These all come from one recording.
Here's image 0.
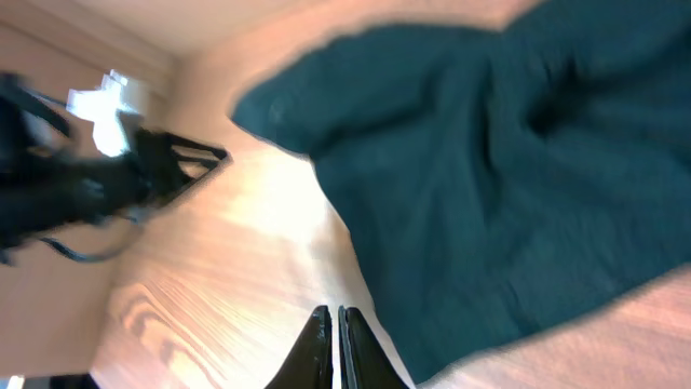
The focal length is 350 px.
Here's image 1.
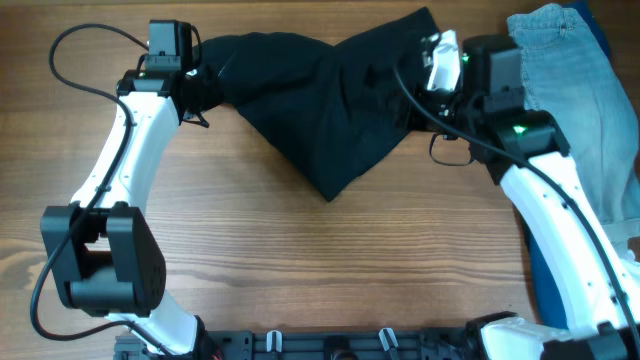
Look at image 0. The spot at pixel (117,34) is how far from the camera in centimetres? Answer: 79.7 centimetres.
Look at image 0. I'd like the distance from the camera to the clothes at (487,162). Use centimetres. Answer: 32.5 centimetres.
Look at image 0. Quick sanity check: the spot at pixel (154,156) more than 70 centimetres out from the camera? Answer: No.
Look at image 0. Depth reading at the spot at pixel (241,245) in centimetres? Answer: 55.1 centimetres.
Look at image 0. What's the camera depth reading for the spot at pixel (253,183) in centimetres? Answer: 56.7 centimetres.
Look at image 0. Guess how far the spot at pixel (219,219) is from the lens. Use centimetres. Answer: 60.4 centimetres.
